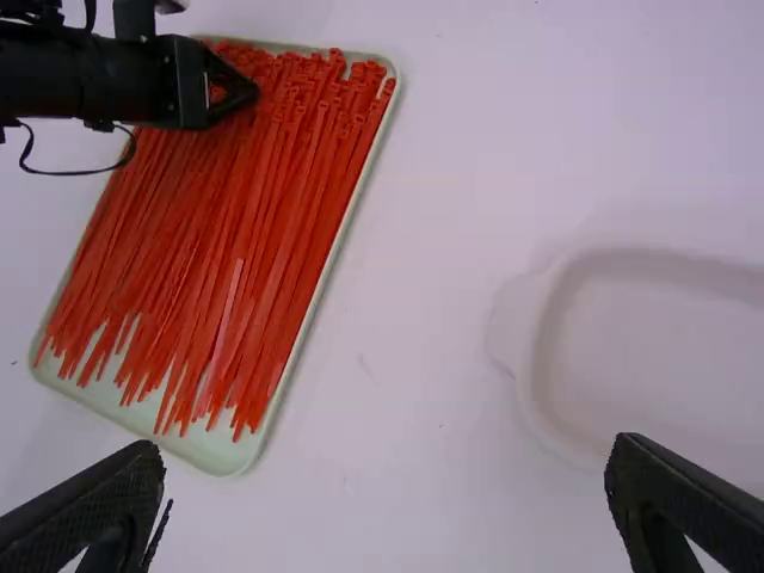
In this image, the dish at (645, 346) sits on the gripper's right.
The estimated depth of the dish at (645, 346) from the camera is 30.4 centimetres.
